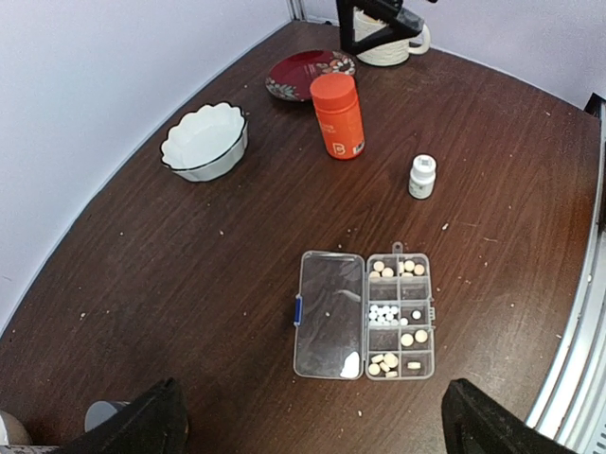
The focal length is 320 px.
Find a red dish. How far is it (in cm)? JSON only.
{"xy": [289, 79], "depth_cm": 51.4}
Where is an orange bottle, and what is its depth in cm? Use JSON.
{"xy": [333, 90], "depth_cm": 33.0}
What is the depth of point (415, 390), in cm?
27.3
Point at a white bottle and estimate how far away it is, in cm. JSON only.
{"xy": [421, 182], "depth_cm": 34.2}
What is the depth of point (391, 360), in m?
0.286
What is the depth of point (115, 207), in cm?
45.9
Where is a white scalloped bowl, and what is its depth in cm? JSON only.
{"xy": [206, 144], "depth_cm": 46.4}
